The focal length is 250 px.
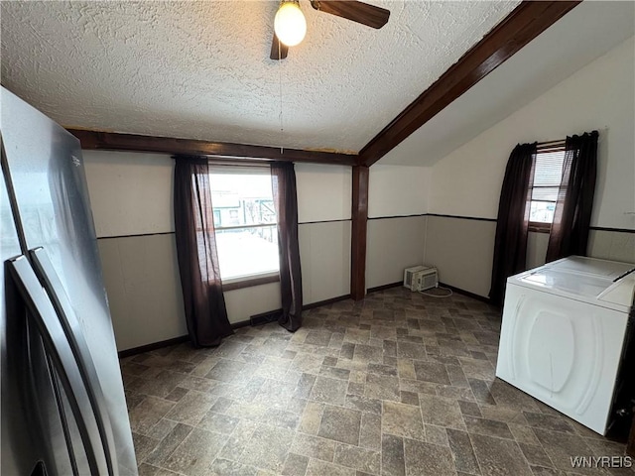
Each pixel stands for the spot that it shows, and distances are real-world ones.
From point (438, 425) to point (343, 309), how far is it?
5.83 ft

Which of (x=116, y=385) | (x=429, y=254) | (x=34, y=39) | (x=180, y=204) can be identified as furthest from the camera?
(x=429, y=254)

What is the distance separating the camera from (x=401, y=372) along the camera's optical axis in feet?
7.16

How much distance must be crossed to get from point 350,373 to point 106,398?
1865 millimetres

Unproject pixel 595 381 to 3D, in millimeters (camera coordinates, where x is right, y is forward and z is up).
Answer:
(1763, 1587, -908)

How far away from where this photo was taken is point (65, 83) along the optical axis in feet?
4.82

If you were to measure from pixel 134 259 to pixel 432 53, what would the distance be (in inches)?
117

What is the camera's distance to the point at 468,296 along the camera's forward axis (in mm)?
3676

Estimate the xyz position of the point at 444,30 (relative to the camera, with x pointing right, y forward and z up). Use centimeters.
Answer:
(79, 154, 128)

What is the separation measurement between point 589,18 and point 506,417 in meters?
2.86

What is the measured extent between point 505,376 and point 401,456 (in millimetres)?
1193

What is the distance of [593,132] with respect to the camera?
2.38 m

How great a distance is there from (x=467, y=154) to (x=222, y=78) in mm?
3321

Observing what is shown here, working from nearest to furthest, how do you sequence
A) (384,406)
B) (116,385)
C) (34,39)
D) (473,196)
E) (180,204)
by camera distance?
1. (116,385)
2. (34,39)
3. (384,406)
4. (180,204)
5. (473,196)

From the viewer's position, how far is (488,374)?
6.99 ft

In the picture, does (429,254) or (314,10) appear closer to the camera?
(314,10)

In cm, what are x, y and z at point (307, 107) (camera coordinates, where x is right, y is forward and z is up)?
(-9, 207, 108)

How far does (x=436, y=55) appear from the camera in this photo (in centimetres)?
174

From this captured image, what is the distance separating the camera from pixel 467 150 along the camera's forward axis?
3510mm

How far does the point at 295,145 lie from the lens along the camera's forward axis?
8.80 feet

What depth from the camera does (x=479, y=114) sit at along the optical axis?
276 cm

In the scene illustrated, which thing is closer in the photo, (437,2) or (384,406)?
(437,2)

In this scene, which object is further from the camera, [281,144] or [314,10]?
[281,144]
